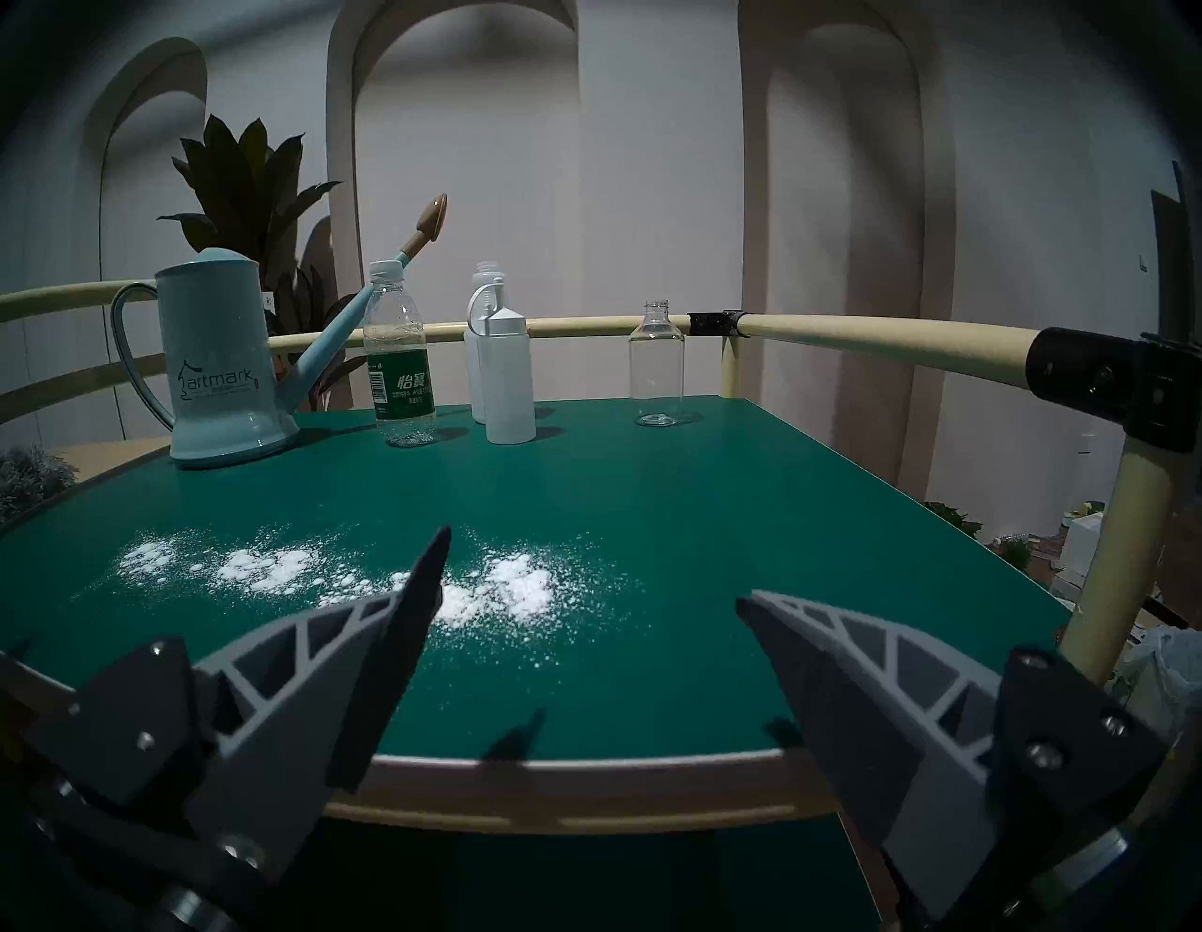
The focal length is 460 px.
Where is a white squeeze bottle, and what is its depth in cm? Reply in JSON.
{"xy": [507, 380], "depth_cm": 44.5}
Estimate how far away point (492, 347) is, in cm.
43.4
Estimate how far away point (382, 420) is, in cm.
46.1
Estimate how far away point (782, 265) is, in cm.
158.6
